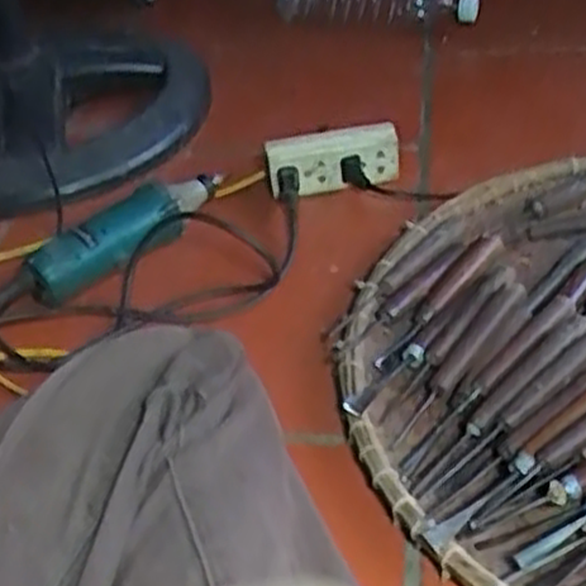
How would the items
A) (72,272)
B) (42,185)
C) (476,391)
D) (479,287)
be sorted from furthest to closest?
(42,185), (72,272), (479,287), (476,391)

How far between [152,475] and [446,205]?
0.46m

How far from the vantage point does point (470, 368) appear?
0.64 meters

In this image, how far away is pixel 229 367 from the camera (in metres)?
0.50

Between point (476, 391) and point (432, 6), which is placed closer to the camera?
point (476, 391)

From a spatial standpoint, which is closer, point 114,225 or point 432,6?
point 114,225

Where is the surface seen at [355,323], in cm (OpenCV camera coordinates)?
(4.9, 2.4, 69.8)

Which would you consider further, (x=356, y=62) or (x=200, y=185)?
(x=356, y=62)

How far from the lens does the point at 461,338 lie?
66.5 centimetres

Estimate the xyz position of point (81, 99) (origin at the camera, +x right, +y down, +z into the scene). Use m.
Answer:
(-0.262, -0.240, 1.129)

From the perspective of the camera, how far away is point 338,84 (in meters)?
1.23

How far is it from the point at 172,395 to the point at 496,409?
241mm

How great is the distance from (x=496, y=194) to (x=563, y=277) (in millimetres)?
119

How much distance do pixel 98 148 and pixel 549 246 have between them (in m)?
0.47

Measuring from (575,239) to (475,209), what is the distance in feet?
0.32

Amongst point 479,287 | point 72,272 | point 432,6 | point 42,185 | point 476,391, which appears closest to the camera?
point 476,391

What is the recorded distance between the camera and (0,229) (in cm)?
91.3

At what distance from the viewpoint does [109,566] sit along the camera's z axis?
41.1 cm

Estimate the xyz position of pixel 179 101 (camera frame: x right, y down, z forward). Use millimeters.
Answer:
(-131, -220, 1045)

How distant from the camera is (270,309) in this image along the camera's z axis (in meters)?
0.83

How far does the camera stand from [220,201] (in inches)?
35.21

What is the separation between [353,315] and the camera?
70.4cm

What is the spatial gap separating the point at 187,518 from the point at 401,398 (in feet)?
0.91
